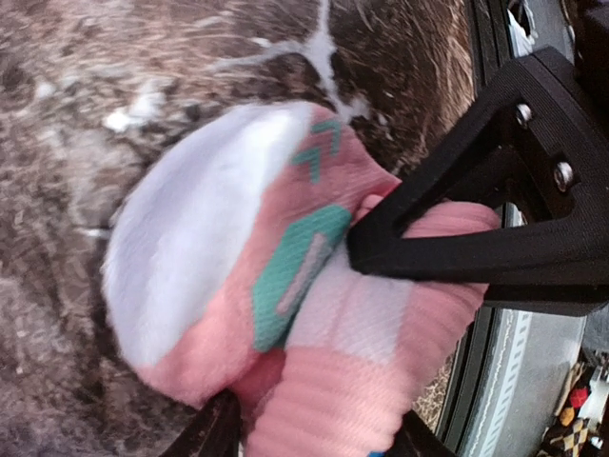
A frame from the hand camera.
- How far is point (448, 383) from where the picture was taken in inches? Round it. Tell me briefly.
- It's about 7 in away.
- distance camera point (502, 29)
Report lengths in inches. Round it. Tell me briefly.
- 8 in from the camera.
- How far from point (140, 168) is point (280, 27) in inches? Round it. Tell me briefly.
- Around 3 in.
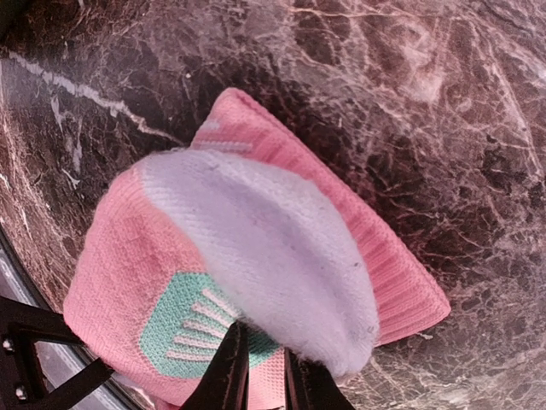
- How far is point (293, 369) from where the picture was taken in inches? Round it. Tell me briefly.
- It's about 3 in away.
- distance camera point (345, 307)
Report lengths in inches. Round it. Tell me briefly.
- 3 in from the camera.
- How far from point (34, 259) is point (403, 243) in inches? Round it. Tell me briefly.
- Around 11 in.
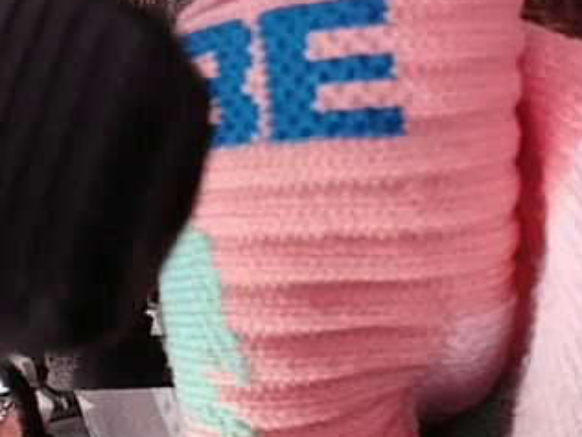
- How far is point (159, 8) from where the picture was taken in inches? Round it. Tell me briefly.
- It's about 7 in away.
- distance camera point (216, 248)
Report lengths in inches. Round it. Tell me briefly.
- 2 in from the camera.
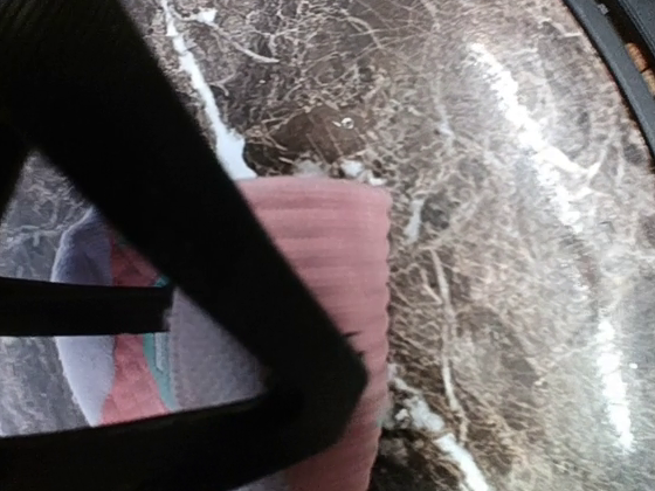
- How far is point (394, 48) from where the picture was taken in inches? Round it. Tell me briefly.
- It's about 4 in away.
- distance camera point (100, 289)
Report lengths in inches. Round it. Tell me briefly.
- 3 in from the camera.
